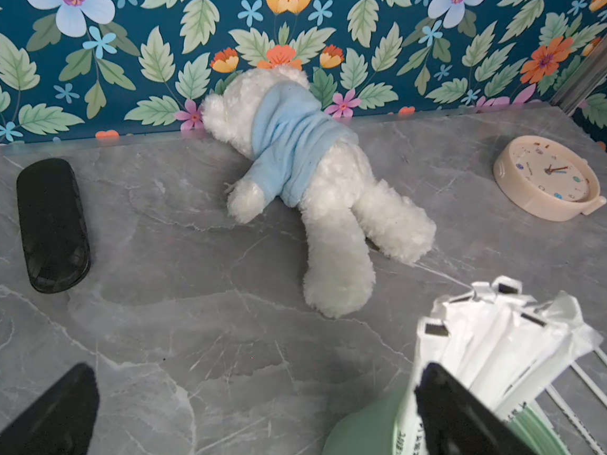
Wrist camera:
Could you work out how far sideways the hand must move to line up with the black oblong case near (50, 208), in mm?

left by 233 mm

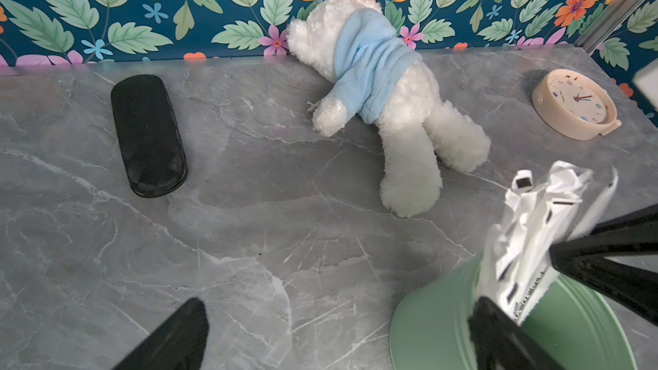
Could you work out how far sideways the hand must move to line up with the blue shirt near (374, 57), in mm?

right by 38 mm

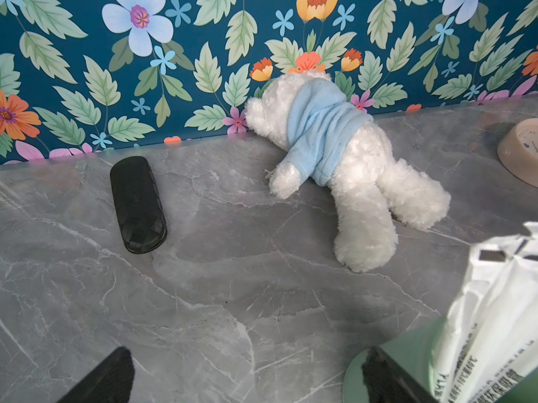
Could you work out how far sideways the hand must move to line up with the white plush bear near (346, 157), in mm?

right by 120 mm

